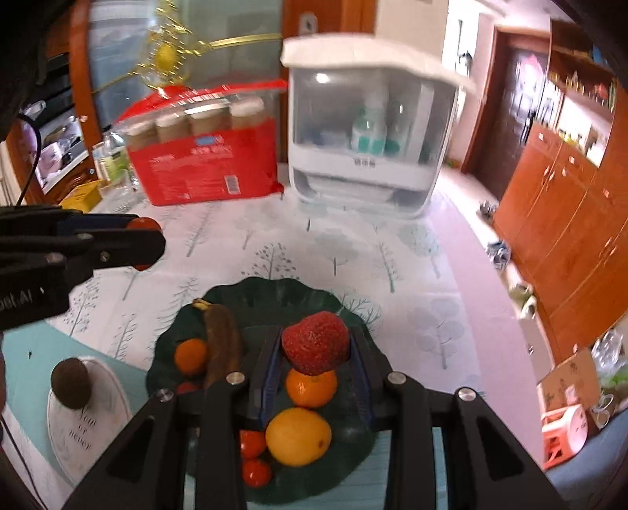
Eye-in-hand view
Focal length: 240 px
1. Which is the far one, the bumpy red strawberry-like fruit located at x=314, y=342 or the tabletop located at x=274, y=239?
the tabletop
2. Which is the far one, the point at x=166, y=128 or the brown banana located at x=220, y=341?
the point at x=166, y=128
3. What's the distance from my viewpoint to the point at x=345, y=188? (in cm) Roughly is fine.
39 cm
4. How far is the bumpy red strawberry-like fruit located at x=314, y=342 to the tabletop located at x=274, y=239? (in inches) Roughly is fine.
11 in
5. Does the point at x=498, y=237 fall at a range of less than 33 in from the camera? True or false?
false
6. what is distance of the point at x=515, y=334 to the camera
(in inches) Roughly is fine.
10 in
